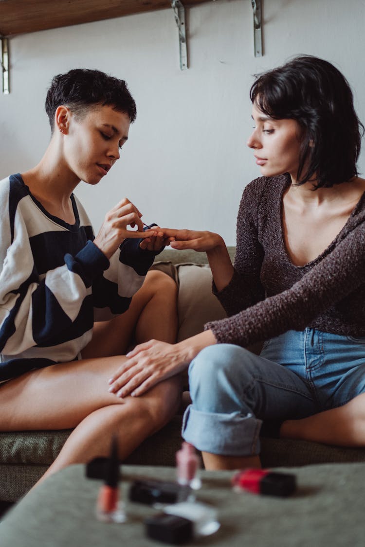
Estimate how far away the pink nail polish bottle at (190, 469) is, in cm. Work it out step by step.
Endpoints: (187, 443), (190, 487)
Real size ~ 5.3 cm
Size in pixels = sqrt((190 - 187)**2 + (487 - 443)**2) = 44 px
Focal length ~ 540 px
Distance = focal length * real size / size in pixels = 540 * 5.3 / 44 = 65.0 cm
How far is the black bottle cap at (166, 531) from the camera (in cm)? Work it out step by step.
Endpoints: (145, 524), (193, 534)
Real size ~ 4.7 cm
Size in pixels = sqrt((193 - 145)**2 + (534 - 524)**2) = 49 px
Distance = focal length * real size / size in pixels = 540 * 4.7 / 49 = 51.8 cm
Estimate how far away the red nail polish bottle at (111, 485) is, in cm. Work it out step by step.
Endpoints: (113, 439), (121, 523)
Real size ~ 8.8 cm
Size in pixels = sqrt((121 - 113)**2 + (523 - 439)**2) = 84 px
Distance = focal length * real size / size in pixels = 540 * 8.8 / 84 = 56.6 cm
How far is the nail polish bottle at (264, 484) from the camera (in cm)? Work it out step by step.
Endpoints: (232, 479), (297, 487)
Real size ~ 7.5 cm
Size in pixels = sqrt((297 - 232)**2 + (487 - 479)**2) = 65 px
Distance = focal length * real size / size in pixels = 540 * 7.5 / 65 = 62.3 cm
